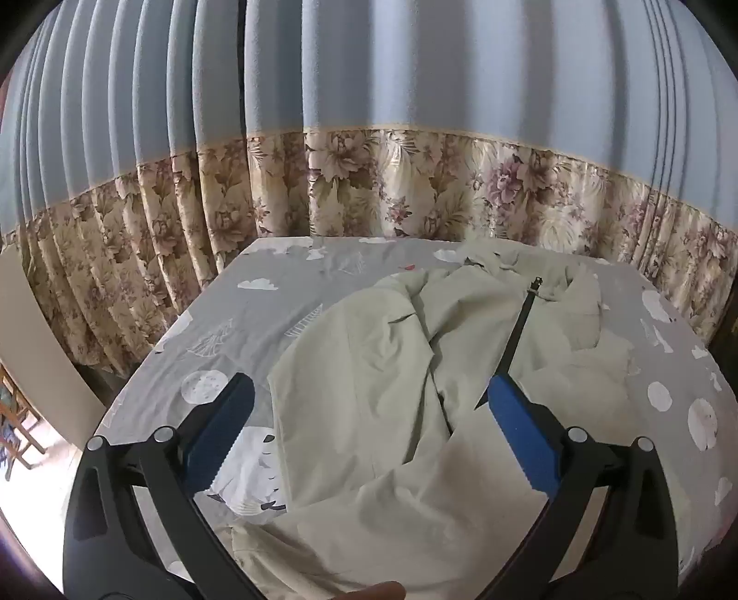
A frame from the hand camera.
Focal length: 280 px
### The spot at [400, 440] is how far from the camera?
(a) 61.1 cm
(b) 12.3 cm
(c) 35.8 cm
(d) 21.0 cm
d

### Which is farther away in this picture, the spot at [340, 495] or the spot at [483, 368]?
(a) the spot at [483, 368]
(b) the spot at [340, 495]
a

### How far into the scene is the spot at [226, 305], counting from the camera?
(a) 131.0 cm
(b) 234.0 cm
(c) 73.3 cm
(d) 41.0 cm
d

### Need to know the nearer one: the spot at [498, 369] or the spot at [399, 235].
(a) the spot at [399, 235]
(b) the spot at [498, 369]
b

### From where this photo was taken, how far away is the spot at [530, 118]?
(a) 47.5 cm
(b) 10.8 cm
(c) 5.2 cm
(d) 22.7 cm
a

